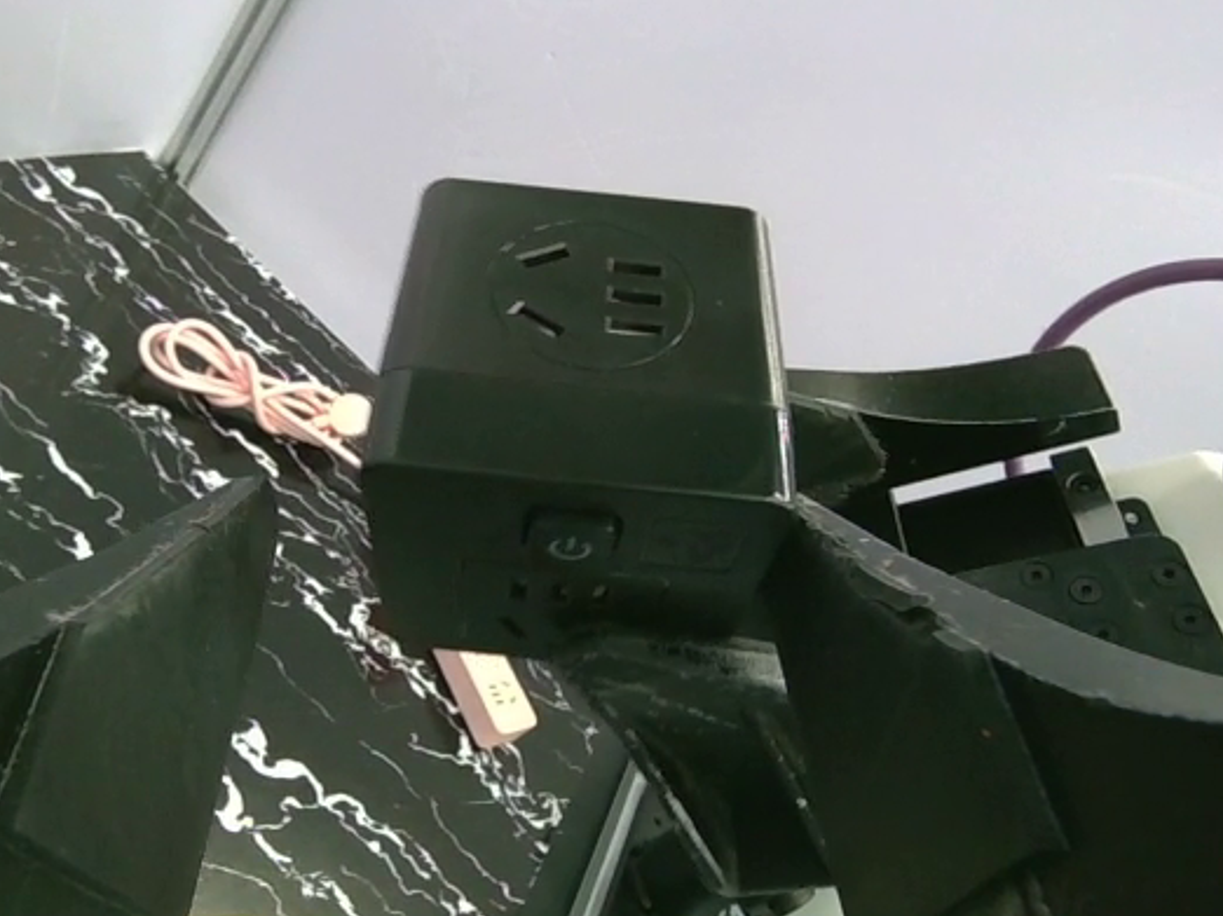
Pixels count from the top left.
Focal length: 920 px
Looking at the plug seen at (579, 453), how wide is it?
5.6 cm
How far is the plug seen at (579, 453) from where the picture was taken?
12.0 cm
